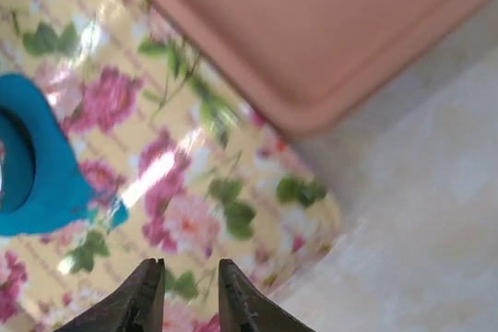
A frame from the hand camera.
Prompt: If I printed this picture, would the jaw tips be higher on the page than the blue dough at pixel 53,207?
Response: No.

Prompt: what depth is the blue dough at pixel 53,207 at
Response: About 0.243 metres from the camera.

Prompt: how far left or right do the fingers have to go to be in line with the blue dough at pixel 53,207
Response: Approximately 0.085 metres to the left.

